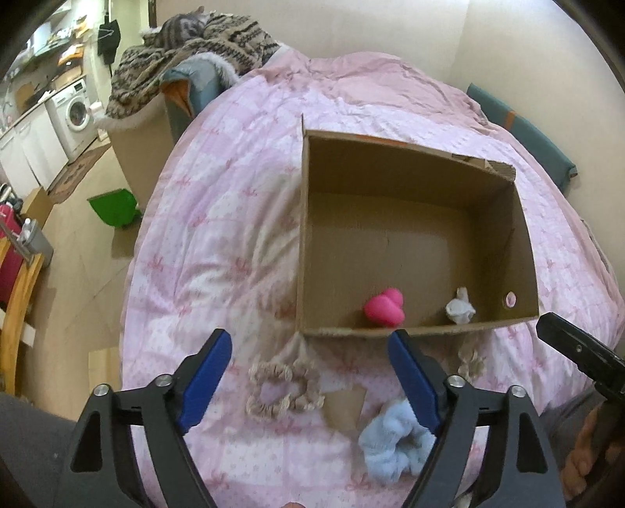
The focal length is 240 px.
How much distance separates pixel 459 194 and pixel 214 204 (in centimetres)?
35.7

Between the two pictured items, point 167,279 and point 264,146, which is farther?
point 264,146

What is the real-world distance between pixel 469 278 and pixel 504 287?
0.057 metres

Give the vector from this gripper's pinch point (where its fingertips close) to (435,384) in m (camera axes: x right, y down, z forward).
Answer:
(0.045, 0.007, -0.061)

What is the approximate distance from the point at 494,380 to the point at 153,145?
0.981 meters

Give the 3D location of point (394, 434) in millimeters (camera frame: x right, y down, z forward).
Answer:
(73, 146, 162)

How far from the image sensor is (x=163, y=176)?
12.88 inches

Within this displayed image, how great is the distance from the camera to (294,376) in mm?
216

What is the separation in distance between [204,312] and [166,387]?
0.199m

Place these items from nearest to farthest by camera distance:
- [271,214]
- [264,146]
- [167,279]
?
[167,279] < [271,214] < [264,146]

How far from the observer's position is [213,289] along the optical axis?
0.273 metres

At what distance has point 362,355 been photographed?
24.7 cm

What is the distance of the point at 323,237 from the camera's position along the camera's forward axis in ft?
0.982

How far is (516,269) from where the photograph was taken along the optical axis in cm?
23.1

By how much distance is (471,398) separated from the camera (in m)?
0.058

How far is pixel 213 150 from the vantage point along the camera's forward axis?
14.07 inches

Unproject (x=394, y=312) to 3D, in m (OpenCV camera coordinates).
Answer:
(0.087, 0.048, 0.235)

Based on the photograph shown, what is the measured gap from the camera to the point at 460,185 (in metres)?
0.261

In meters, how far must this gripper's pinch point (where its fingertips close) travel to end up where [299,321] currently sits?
0.044

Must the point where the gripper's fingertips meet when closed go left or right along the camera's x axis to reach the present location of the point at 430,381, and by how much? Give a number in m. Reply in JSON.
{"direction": "right", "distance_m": 0.043}

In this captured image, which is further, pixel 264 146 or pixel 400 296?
pixel 264 146

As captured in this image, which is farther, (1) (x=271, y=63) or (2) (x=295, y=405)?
(1) (x=271, y=63)

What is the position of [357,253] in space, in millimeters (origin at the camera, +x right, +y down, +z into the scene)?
(59, -16, 295)

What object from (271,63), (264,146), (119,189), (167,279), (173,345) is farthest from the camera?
(119,189)

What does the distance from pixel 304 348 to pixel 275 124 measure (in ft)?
1.580

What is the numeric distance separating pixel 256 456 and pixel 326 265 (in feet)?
0.750

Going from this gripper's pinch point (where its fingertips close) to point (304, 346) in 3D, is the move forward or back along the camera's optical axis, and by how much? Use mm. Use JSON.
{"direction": "forward", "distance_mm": 118}
